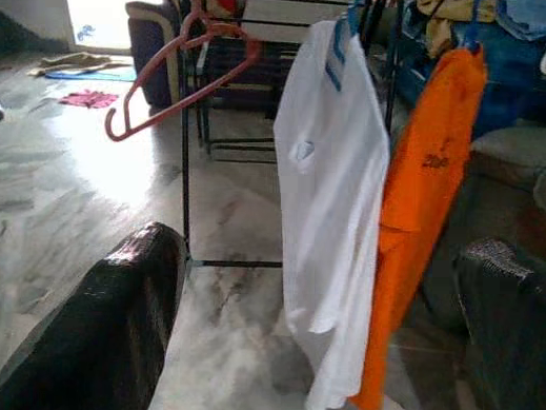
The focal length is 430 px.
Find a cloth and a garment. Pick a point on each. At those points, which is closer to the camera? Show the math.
Cloth: pixel (330, 137), depth ≈ 61.2 cm
Garment: pixel (529, 16), depth ≈ 91.4 cm
Comparison: 61.2 < 91.4
Closer: cloth
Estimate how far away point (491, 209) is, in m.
0.885
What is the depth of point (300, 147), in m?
0.687
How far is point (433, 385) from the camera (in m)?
0.992
